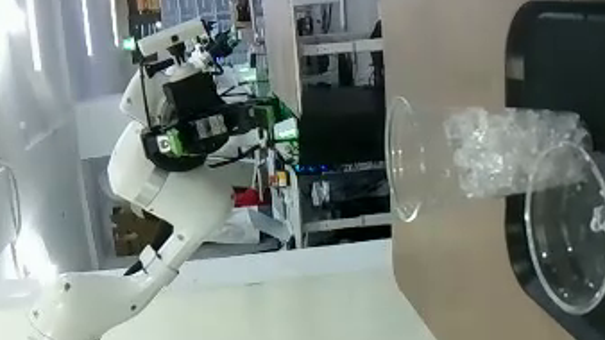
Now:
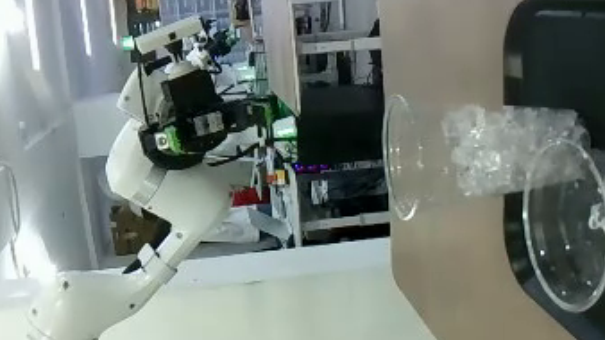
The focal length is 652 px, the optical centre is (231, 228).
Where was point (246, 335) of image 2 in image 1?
[246, 336]
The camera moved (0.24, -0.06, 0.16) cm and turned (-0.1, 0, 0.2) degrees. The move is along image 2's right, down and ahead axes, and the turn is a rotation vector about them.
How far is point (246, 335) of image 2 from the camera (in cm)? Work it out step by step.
In image 1: (246, 336)
Lens distortion: small
Corrected for the turn = (246, 336) rotated by (0.1, 0, -0.2) degrees = (246, 335)
Shift in x = 246 - 246 = 0 px, too small to triangulate
Estimated depth: about 143.1 cm
